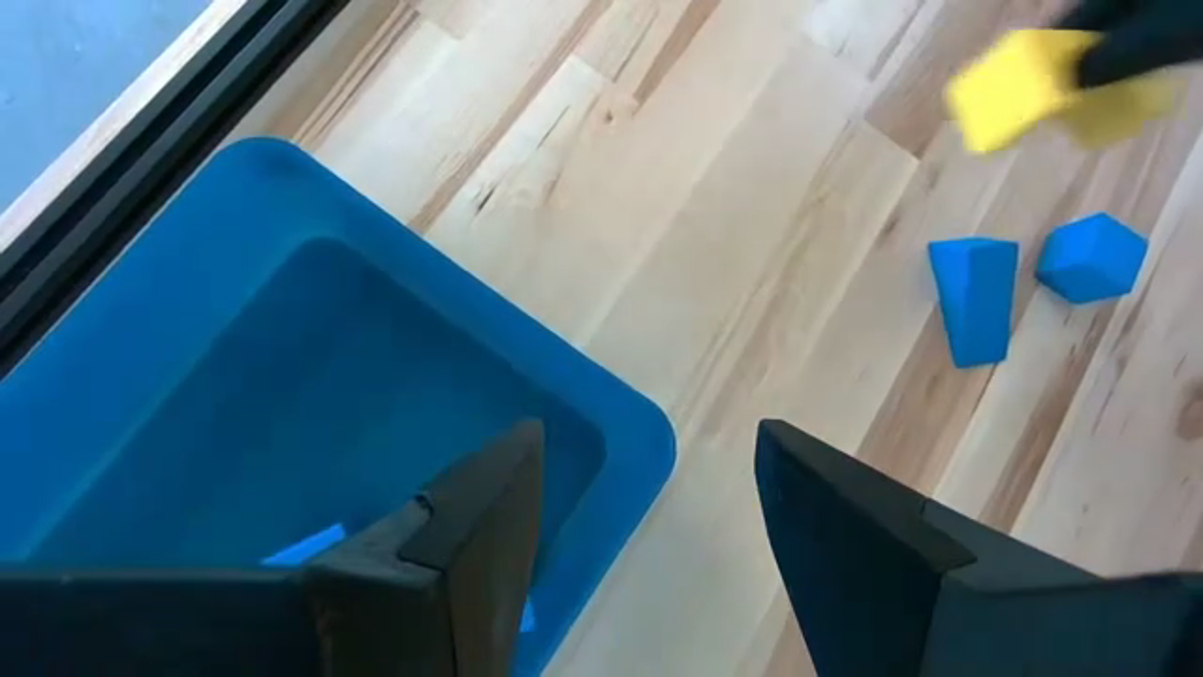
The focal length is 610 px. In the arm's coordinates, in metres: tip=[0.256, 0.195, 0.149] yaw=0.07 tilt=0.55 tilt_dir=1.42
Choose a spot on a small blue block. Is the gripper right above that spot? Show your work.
Small blue block: pixel (1093, 256)
Spot straight below the gripper: (579, 454)
Offset right in the image: about 0.246 m
Offset up in the image: about 0.094 m
Image right, in the arm's axes = (cos(yaw), sin(yaw)) = (cos(0.07), sin(0.07)) = (0.998, 0.070)
Image up, in the arm's axes = (-sin(yaw), cos(yaw)) = (-0.070, 0.998)
Move = offset right * image right + offset up * image up = 0.246 * (0.998, 0.070) + 0.094 * (-0.070, 0.998) = (0.239, 0.111) m
Target = tip + move = (0.256, 0.195) + (0.239, 0.111) = (0.495, 0.306) m
Distance to move = sqrt(0.239^2 + 0.111^2) = 0.264 m
Lined up (within 0.02 m)? 0.264 >= 0.02, so no
